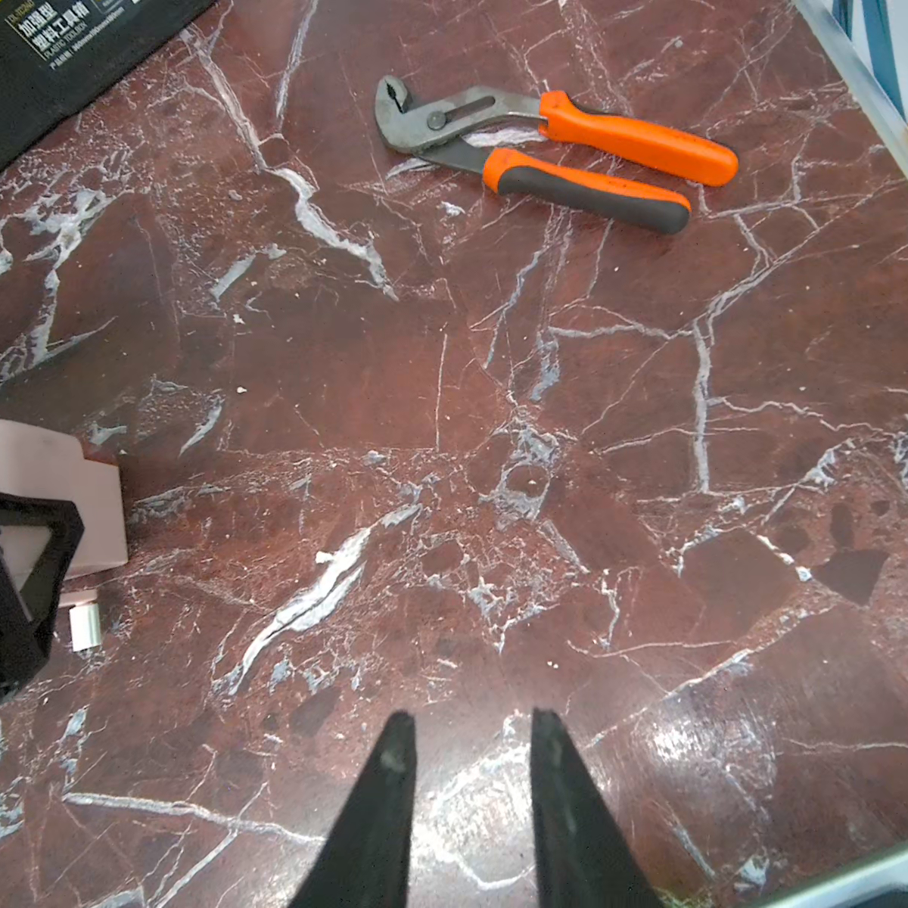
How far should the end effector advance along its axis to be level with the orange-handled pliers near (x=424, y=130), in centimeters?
26.9
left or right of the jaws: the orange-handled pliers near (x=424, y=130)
left
